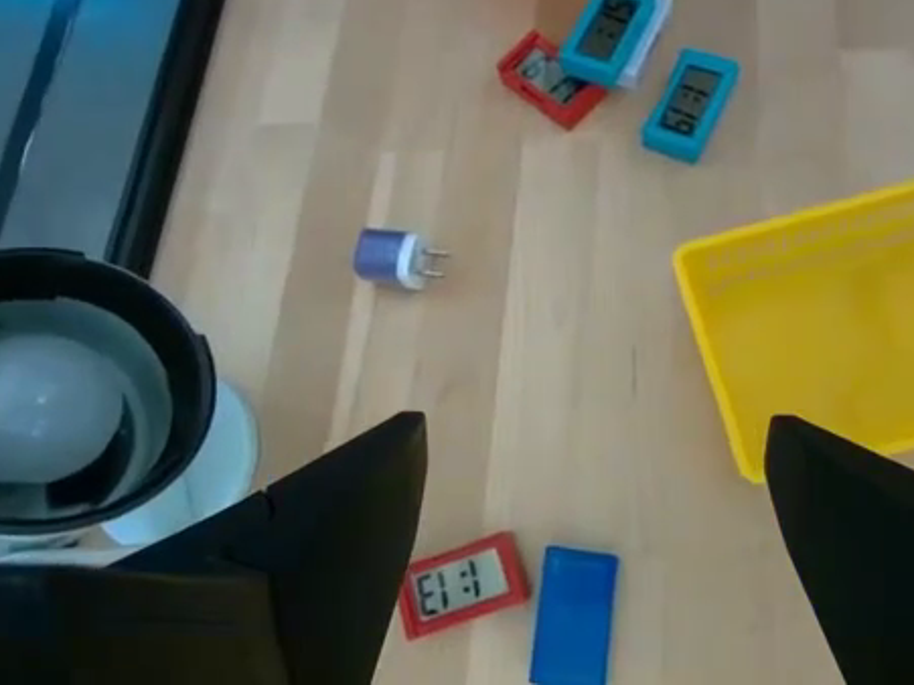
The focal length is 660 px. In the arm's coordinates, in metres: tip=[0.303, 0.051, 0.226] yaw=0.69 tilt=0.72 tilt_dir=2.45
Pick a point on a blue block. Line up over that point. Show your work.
Blue block: at (578, 576)
Going straight down, the gripper lands at: (636, 528)
Error right in the image: about -0.028 m
Error up in the image: about -0.022 m
Image right, in the arm's axes = (cos(yaw), sin(yaw)) = (cos(0.69), sin(0.69)) = (0.771, 0.637)
Image up, in the arm's axes = (-sin(yaw), cos(yaw)) = (-0.637, 0.771)
Move = error right * image right + error up * image up = -0.028 * (0.771, 0.637) + (-0.022) * (-0.637, 0.771) = (-0.008, -0.035) m
Goal = tip + move = (0.303, 0.051) + (-0.008, -0.035) = (0.295, 0.016) m
Distance to move = sqrt((-0.008)^2 + (-0.035)^2) = 0.036 m
Lined up already (within 0.02 m)? 0.036 >= 0.02, so no
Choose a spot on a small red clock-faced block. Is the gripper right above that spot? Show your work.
Small red clock-faced block: at (564, 98)
Going straight down, the gripper lands at: (636, 528)
Error right in the image: about -0.028 m
Error up in the image: about 0.249 m
Image right, in the arm's axes = (cos(yaw), sin(yaw)) = (cos(0.69), sin(0.69)) = (0.771, 0.637)
Image up, in the arm's axes = (-sin(yaw), cos(yaw)) = (-0.637, 0.771)
Move = error right * image right + error up * image up = -0.028 * (0.771, 0.637) + 0.249 * (-0.637, 0.771) = (-0.180, 0.174) m
Goal = tip + move = (0.303, 0.051) + (-0.180, 0.174) = (0.123, 0.225) m
Distance to move = sqrt((-0.180)^2 + 0.174^2) = 0.250 m
Lined up (within 0.02 m)? 0.250 >= 0.02, so no
